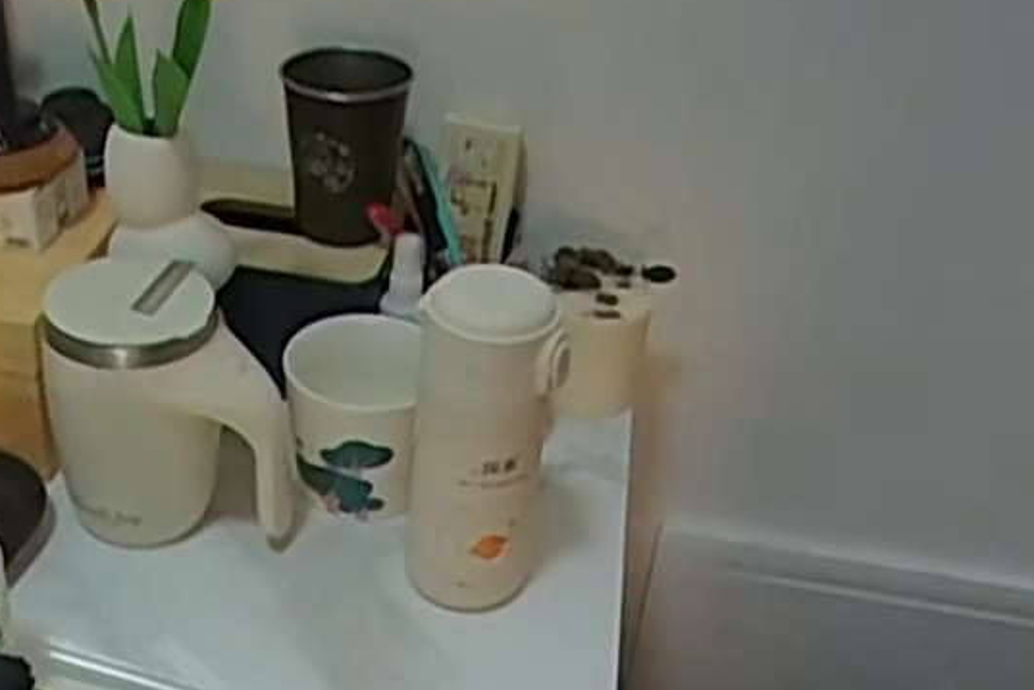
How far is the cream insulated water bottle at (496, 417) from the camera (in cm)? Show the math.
Edges: (499, 264), (477, 611)
Physical span ≈ 17.7 cm
Span in pixels = √((499 - 477)² + (611 - 264)²) = 348 px
Focal length ≈ 1340 px
Depth = focal length × physical span / span in pixels = 1340 × 17.7 / 348 = 68.2 cm
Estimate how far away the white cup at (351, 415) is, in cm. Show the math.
Edges: (354, 313), (339, 513)
Physical span ≈ 11.4 cm
Span in pixels = √((354 - 339)² + (513 - 313)²) = 201 px
Depth = focal length × physical span / span in pixels = 1340 × 11.4 / 201 = 76.0 cm
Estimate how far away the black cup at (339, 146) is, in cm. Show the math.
Edges: (346, 47), (346, 246)
Physical span ≈ 12.0 cm
Span in pixels = 246 - 47 = 199 px
Depth = focal length × physical span / span in pixels = 1340 × 12.0 / 199 = 80.8 cm
